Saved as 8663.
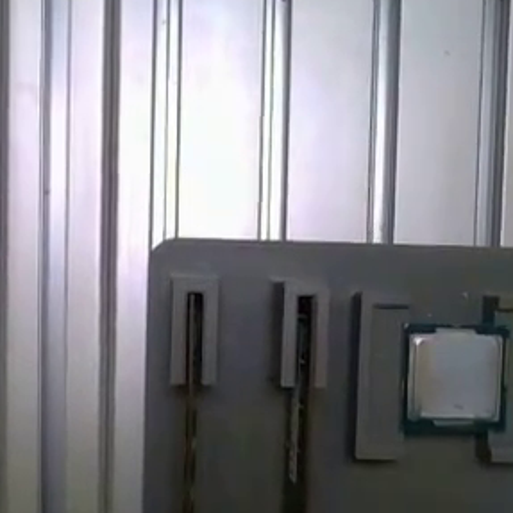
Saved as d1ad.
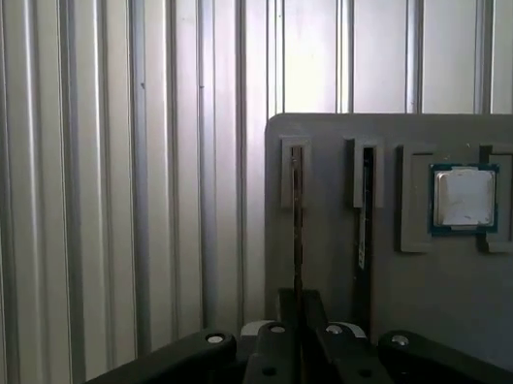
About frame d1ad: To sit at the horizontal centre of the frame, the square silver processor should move left.
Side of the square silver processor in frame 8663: right.
